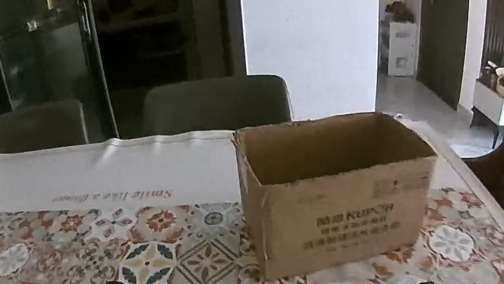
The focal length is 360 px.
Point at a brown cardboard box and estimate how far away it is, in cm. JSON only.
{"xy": [334, 191], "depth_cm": 38.7}
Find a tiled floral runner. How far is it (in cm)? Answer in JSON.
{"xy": [28, 273], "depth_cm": 46.9}
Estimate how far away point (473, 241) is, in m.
0.479
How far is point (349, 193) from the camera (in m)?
0.394
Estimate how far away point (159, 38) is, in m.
1.652
